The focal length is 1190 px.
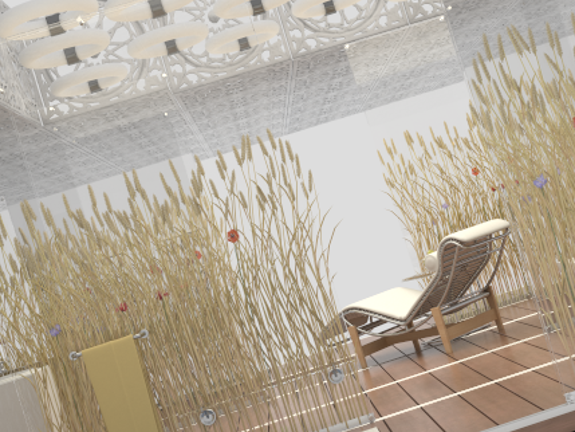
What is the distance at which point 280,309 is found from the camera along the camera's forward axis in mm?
6550

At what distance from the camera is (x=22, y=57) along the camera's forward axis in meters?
6.57

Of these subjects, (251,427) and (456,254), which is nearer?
(251,427)

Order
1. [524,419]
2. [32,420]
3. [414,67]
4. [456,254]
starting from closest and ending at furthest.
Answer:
1. [524,419]
2. [32,420]
3. [456,254]
4. [414,67]

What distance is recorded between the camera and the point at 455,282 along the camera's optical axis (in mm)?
8696

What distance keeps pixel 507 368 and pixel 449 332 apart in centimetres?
155

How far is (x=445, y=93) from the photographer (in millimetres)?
10368

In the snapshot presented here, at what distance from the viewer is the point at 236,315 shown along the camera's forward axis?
6545mm

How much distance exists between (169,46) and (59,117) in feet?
2.34

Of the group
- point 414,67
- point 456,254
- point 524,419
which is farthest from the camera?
point 414,67

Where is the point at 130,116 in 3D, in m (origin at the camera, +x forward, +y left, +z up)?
(6.57, 0.85, 0.55)

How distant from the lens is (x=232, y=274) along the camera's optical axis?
258 inches

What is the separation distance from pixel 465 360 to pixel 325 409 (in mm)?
1600

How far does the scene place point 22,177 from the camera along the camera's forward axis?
655 cm

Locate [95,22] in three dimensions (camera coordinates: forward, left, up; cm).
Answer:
(659, 105, 106)

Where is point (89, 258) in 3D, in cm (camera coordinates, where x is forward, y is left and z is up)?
(655, 107, -23)

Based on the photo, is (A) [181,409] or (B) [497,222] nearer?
(A) [181,409]

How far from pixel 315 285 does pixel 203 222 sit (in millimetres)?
708

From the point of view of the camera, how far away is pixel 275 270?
21.5 ft

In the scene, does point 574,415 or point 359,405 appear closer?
point 574,415

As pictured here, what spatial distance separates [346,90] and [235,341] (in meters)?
9.31

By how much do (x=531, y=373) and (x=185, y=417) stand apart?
1906mm

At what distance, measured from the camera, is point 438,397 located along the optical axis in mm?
6657
